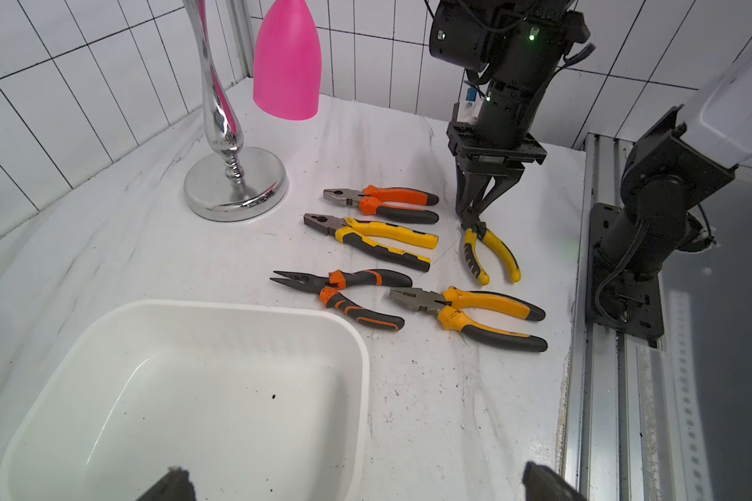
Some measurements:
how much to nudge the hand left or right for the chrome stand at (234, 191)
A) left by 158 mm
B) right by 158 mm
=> A)
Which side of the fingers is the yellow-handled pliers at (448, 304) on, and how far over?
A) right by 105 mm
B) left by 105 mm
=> A)
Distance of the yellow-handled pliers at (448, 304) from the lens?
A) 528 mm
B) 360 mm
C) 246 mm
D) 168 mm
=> B)
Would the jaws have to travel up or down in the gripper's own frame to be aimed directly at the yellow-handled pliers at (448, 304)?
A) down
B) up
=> A)
